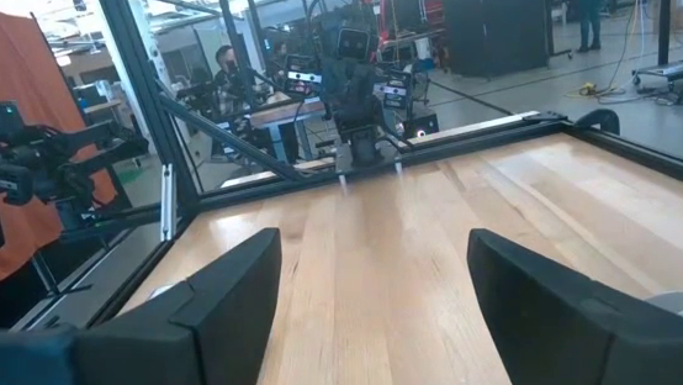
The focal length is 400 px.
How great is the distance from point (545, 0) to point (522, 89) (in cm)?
120.7

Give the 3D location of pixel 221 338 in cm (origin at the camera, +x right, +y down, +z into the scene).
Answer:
(-1.9, 2.3, 6.4)

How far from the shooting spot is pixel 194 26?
395.1 centimetres

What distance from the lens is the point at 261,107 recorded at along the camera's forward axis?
2134mm

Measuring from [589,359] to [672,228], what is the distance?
44.5cm

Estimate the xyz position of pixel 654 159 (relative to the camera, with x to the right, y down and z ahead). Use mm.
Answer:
(411, -43, 522)

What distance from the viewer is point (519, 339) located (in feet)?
0.275

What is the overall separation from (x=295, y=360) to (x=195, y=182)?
53.1cm

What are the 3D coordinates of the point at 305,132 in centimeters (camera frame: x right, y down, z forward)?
(-19.2, -31.6, 211.4)

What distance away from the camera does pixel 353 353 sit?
13.57 inches

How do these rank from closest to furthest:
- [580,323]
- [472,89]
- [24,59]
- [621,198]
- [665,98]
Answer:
[580,323] → [621,198] → [24,59] → [665,98] → [472,89]

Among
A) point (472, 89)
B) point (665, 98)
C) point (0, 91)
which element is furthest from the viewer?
point (472, 89)

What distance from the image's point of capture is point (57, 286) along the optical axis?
2.602 m

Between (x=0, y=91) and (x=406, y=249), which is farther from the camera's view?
(x=0, y=91)

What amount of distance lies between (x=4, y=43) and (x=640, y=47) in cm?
545.2

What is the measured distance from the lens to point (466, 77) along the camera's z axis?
5272 mm

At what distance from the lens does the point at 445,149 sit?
757 mm

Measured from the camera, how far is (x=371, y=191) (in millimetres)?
684

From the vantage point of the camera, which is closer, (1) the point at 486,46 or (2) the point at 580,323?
(2) the point at 580,323

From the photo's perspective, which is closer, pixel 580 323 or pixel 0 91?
pixel 580 323

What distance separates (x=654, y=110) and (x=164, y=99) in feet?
12.067

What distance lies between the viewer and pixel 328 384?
0.319m

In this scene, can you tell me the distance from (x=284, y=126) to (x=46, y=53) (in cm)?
208.1
